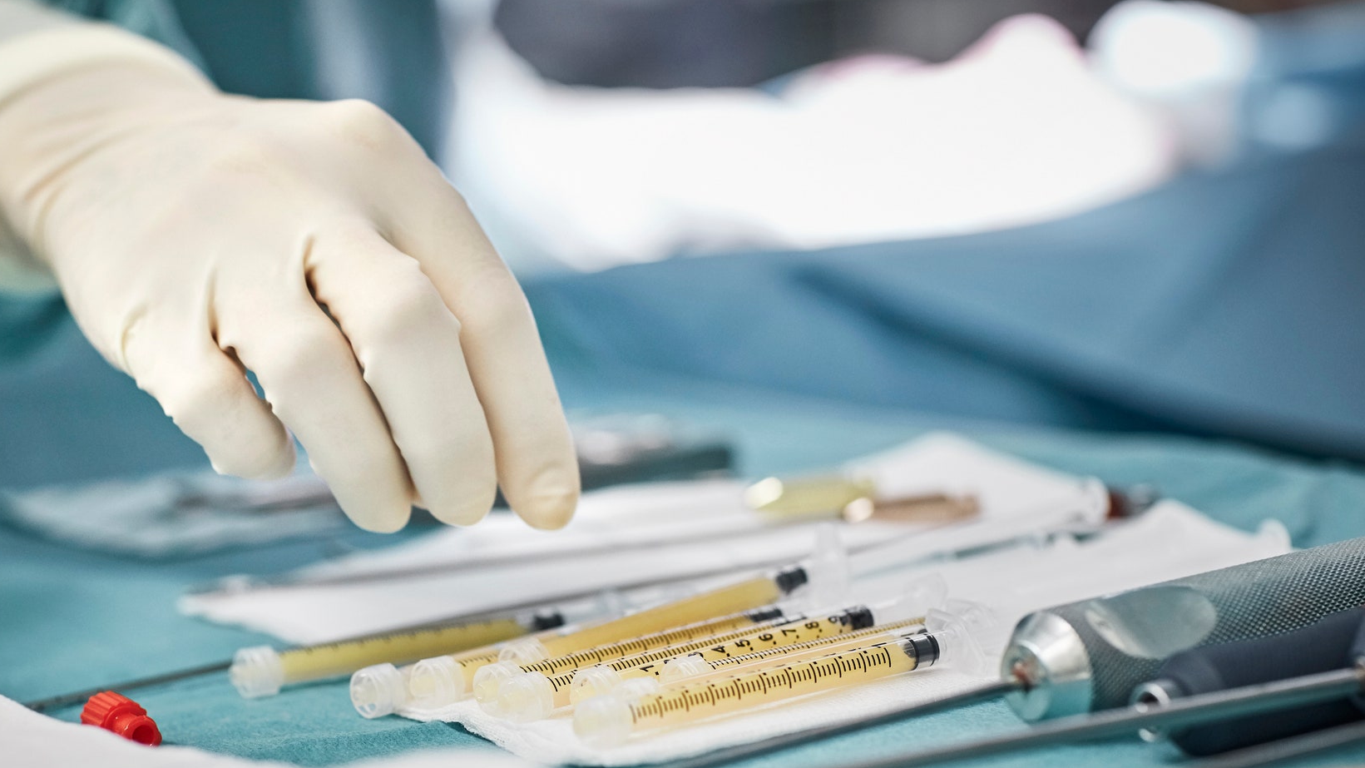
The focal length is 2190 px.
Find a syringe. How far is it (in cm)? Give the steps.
Location: (685, 646)
Endpoints: (474, 691), (945, 593)
Size in pixels = √((945 - 474)² + (691 - 593)²) = 481 px
Actual size ≈ 11.5 cm
Depth = focal length × actual size / size in pixels = 2190 × 11.5 / 481 = 52.4 cm
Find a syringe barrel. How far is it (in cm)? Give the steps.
Location: (750, 690)
Endpoints: (575, 728), (947, 636)
Size in pixels = √((947 - 575)² + (728 - 636)²) = 383 px
Actual size ≈ 8.6 cm
Depth = focal length × actual size / size in pixels = 2190 × 8.6 / 383 = 49.2 cm
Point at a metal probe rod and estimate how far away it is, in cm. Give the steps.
Location: (518, 557)
Endpoints: (197, 589), (919, 532)
Size in pixels = √((919 - 197)² + (589 - 532)²) = 724 px
Actual size ≈ 21.3 cm
Depth = focal length × actual size / size in pixels = 2190 × 21.3 / 724 = 64.4 cm
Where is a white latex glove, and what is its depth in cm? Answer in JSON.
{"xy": [235, 257], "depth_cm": 55.5}
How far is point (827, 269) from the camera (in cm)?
92.0
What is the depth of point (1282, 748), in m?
0.440
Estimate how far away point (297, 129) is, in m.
0.579
